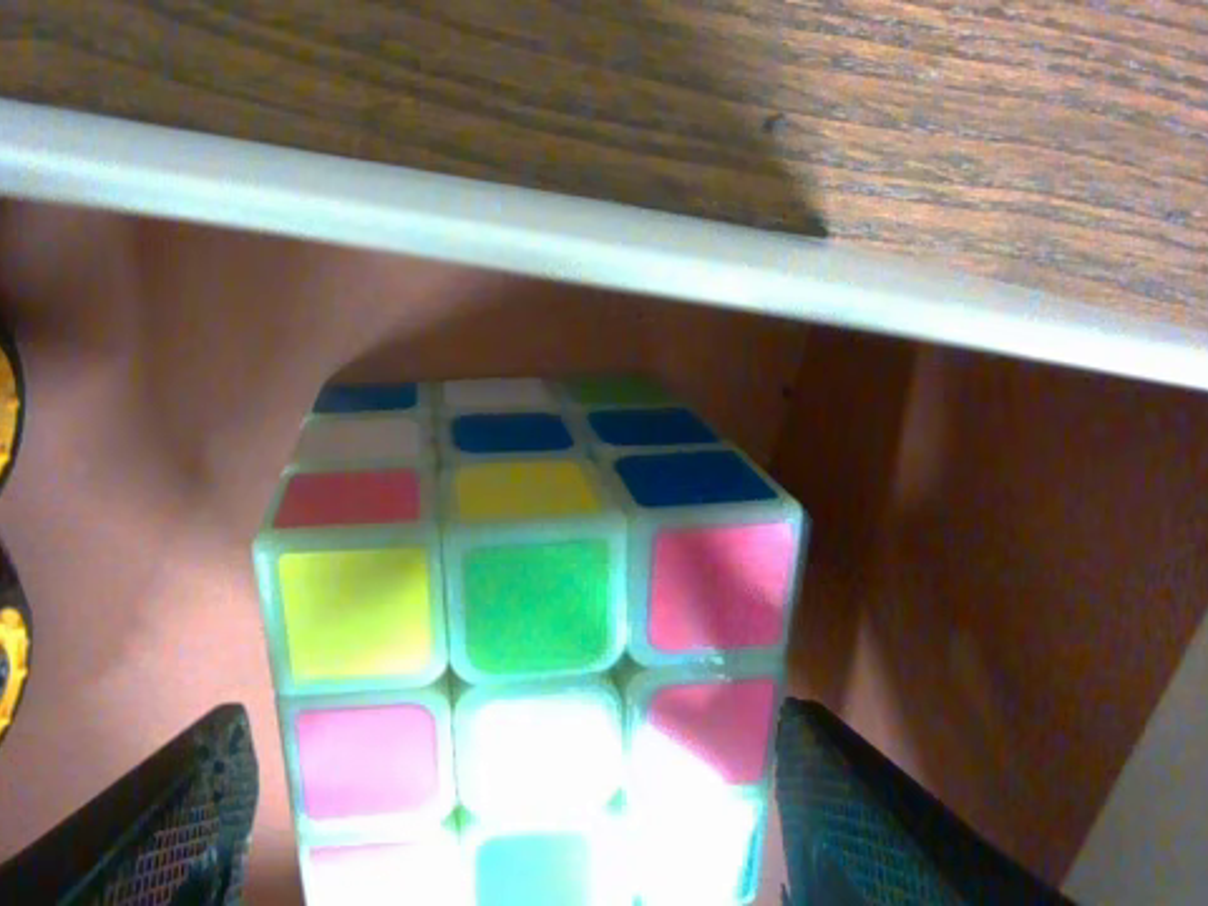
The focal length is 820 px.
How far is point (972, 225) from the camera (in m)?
0.14
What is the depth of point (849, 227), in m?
0.13
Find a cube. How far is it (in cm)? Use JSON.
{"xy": [715, 519], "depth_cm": 8.7}
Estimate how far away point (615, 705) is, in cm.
9.0
